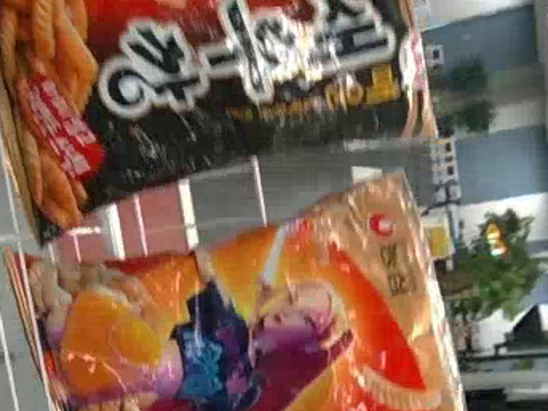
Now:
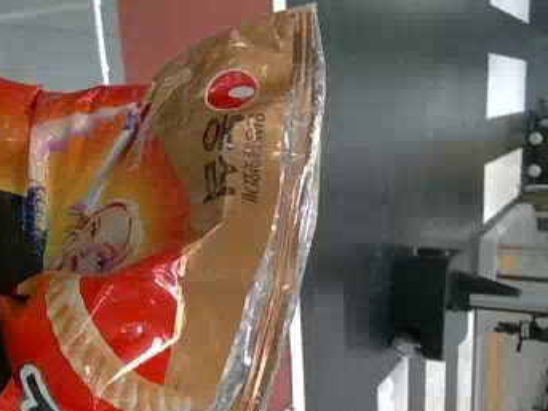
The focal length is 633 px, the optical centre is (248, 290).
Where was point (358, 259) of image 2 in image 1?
hidden
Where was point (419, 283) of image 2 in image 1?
hidden
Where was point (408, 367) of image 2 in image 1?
out of view
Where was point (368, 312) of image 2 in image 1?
out of view
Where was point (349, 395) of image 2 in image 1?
out of view
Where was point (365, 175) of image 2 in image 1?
hidden
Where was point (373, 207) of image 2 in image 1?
hidden
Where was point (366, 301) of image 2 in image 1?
hidden
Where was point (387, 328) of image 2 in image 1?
out of view
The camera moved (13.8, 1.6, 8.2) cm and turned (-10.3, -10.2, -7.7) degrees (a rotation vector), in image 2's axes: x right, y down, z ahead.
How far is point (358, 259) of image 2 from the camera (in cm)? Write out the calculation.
Match in image 1: hidden, so can't triangulate
Depth ≈ 306.1 cm
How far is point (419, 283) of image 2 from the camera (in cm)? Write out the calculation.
Match in image 1: hidden, so can't triangulate
Depth ≈ 341.5 cm
